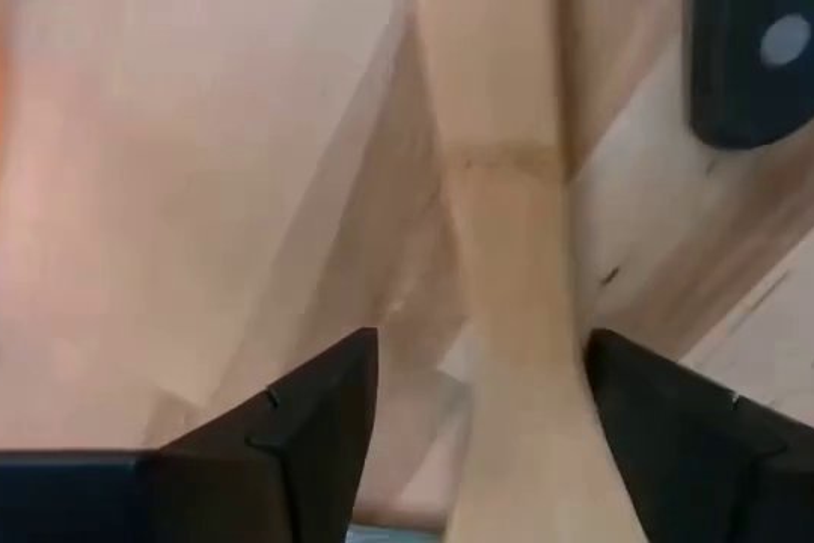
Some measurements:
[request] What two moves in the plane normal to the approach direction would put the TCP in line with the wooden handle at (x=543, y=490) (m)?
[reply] 0.015 m right / 0.036 m down
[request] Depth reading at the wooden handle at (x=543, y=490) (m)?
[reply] around 0.120 m
